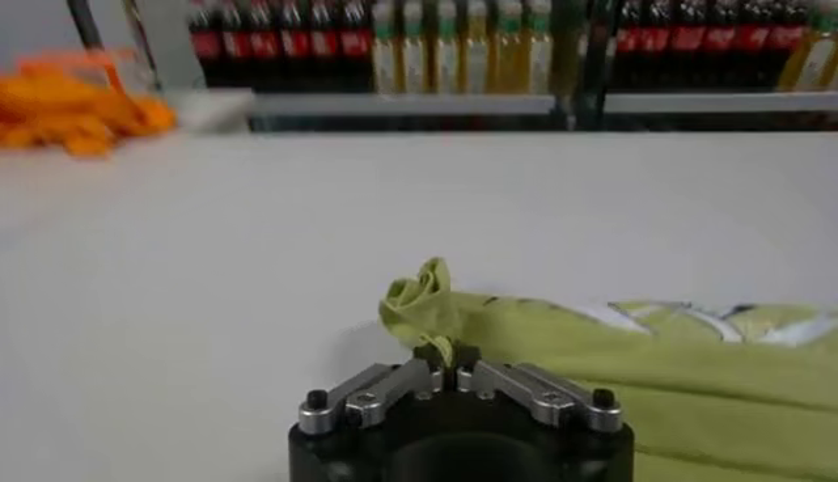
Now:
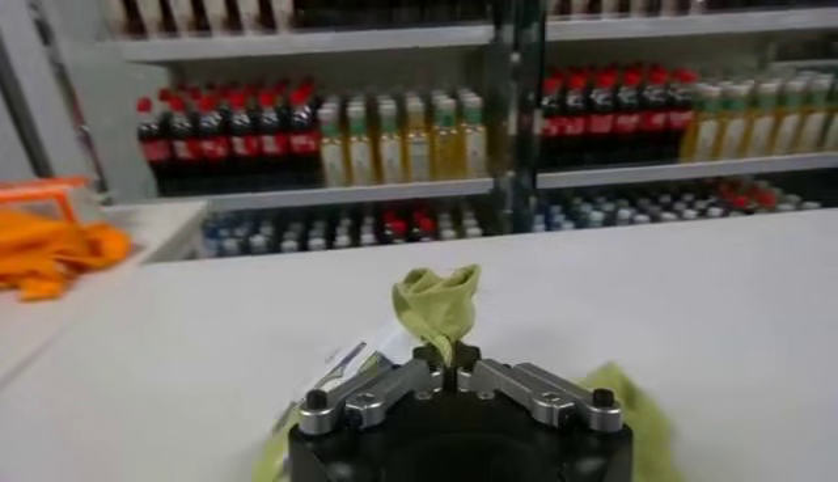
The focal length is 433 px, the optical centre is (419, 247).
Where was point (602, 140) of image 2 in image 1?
[687, 59]
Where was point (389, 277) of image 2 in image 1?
[438, 159]
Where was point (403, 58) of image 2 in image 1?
out of view
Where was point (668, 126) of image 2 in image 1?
[769, 45]
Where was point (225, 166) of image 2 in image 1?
[275, 66]
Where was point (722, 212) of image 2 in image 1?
hidden
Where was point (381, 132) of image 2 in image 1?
[438, 36]
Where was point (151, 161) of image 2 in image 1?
[201, 55]
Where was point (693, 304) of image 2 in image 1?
[793, 206]
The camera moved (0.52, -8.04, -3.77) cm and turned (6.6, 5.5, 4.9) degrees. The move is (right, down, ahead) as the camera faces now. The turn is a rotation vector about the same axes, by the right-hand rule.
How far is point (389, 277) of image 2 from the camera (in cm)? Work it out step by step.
In image 1: (438, 159)
Lens distortion: small
Without the rotation = (438, 159) rotated by (-6.6, -5.5, -4.9) degrees = (391, 210)
Parallax in y = 210 - 277 = -67 px
Pixels from centre = 210 - 247 = -37 px
Depth = (focal length × move down - pixels from centre × move ahead) / parallax = (433 × (-8.04) - (-37) × (-3.77)) / (-67) = (-3481.32 - 139.49) / (-67) = -3620.81 / (-67) = 54.0 cm
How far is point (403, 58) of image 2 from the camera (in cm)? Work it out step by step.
In image 1: out of view, so can't triangulate
Depth by eye ≈ 126.2 cm
